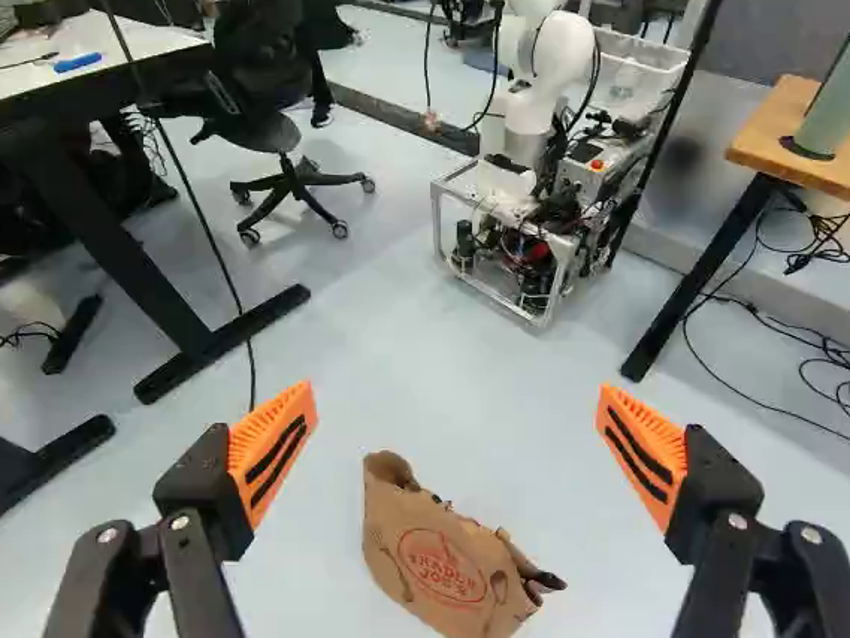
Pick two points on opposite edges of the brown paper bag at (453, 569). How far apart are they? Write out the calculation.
Actual span: about 33.0 cm
Endpoints: (363, 503), (523, 620)
Apparent span = sqrt((523 - 363)^2 + (620 - 503)^2) = 198 px
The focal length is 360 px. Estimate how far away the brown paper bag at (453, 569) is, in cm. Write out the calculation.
Depth = focal length * actual span / apparent span = 360 * 33.0 / 198 = 60.0 cm
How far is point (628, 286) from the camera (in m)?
1.390
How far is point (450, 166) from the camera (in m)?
2.020
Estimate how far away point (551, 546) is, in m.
0.828
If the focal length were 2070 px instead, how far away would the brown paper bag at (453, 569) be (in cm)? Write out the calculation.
Depth = focal length * actual span / apparent span = 2070 * 33.0 / 198 = 345.0 cm
